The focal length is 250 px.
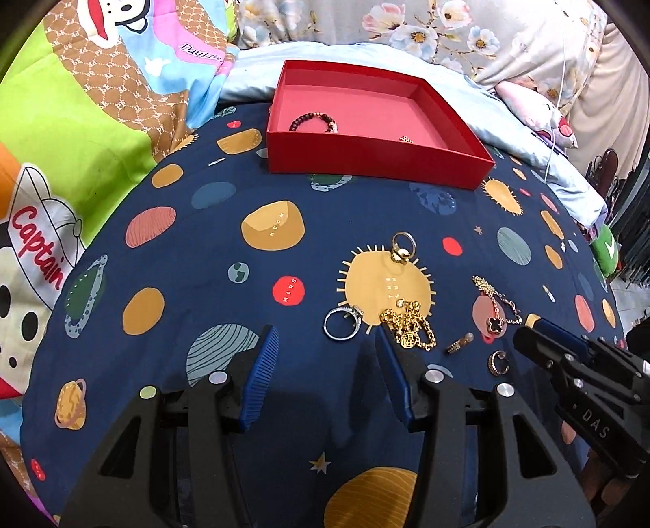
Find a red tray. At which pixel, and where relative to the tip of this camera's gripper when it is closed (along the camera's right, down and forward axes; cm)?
(378, 159), offset (5.0, -13.2, 8.6)

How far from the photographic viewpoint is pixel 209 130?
28.8cm

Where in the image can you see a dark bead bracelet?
(310, 120)

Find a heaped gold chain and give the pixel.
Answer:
(410, 327)

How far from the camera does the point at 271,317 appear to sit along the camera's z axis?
0.458ft

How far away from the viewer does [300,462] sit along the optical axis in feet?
0.304

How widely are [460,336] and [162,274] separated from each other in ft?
0.672

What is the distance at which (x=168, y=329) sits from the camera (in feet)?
0.405

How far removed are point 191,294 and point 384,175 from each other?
20.1 centimetres

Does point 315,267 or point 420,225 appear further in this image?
point 420,225

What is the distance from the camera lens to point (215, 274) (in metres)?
0.151

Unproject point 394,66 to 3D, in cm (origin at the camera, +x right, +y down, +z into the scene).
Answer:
(26.7, -76.1, 70.9)

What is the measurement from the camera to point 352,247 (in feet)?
0.584

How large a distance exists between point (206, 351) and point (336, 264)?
0.324 ft

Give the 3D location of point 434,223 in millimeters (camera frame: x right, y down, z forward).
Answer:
(97, -35, 205)

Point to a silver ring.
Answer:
(342, 323)

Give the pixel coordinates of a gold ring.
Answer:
(401,247)

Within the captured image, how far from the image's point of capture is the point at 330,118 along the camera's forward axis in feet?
0.923

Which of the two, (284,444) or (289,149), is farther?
(289,149)

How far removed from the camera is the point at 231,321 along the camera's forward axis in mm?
134

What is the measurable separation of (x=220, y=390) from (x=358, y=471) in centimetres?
8.3

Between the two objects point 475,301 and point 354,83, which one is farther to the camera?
point 354,83
